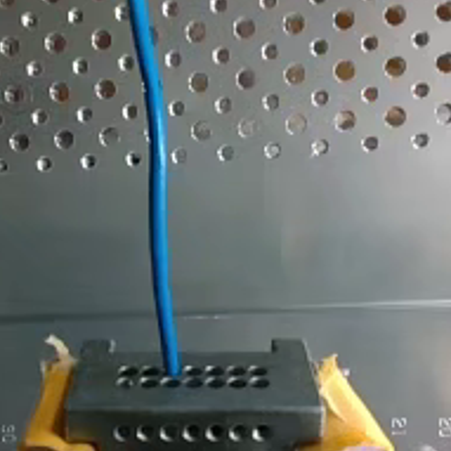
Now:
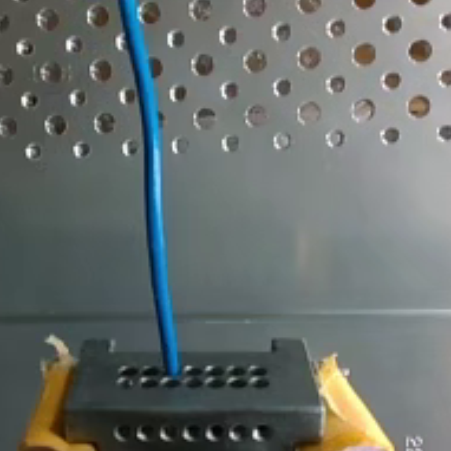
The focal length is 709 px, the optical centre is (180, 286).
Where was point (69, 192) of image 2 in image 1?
[34, 203]
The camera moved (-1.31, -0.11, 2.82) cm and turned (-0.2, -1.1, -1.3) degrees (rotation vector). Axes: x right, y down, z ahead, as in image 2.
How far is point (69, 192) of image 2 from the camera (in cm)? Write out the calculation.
Same point in image 1: (34, 203)
Lens distortion: small
Corrected for the turn = (34, 203) rotated by (0.2, 1.1, 1.3) degrees = (50, 198)
Parallax in x = 50 - 69 = -19 px
Pixels from centre = 50 - 180 = -130 px
Depth = (focal length * move right - pixels from centre * move ahead) / parallax = (709 * (-1.31) - (-130) * 2.82) / (-19) = (-928.79 - (-366.6)) / (-19) = -562.19 / (-19) = 29.6 cm
